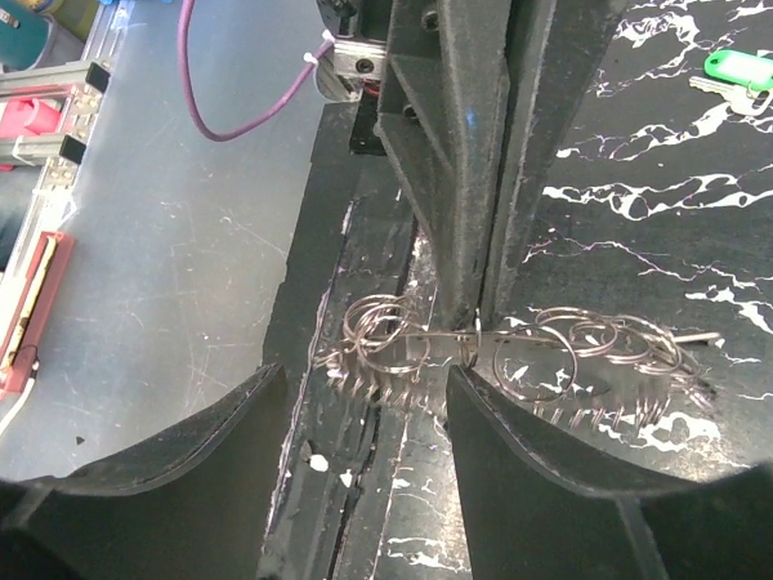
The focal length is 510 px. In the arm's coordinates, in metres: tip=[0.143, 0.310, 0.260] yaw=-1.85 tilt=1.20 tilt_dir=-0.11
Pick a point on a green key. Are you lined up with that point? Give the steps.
Green key: pixel (751, 72)
Where the gripper would land if lowered straight down: (505, 429)
Offset right in the image ≈ 0.188 m
Offset up in the image ≈ 0.234 m
Image right, in the arm's axes = (cos(yaw), sin(yaw)) = (cos(-1.85), sin(-1.85)) = (-0.276, -0.961)
Image up, in the arm's axes = (-sin(yaw), cos(yaw)) = (0.961, -0.276)
Move = offset right × image right + offset up × image up = 0.188 × (-0.276, -0.961) + 0.234 × (0.961, -0.276) = (0.173, -0.245) m
Goal = tip + move = (0.143, 0.310) + (0.173, -0.245) = (0.316, 0.065) m
Distance to move = √(0.173² + (-0.245)²) = 0.300 m
Lined up (within 0.02 m)? 0.300 ≥ 0.02, so no
